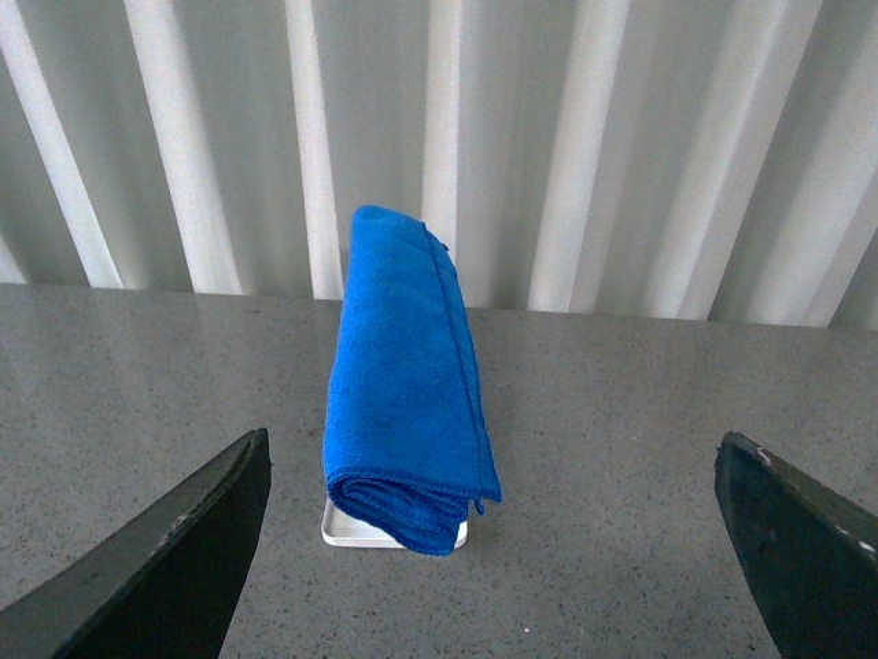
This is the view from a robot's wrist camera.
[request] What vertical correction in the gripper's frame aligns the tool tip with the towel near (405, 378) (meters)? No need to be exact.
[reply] down: 0.12 m
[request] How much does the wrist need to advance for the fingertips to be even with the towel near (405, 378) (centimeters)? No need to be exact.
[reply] 20 cm
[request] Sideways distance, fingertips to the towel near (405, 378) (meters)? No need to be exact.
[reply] left: 0.03 m
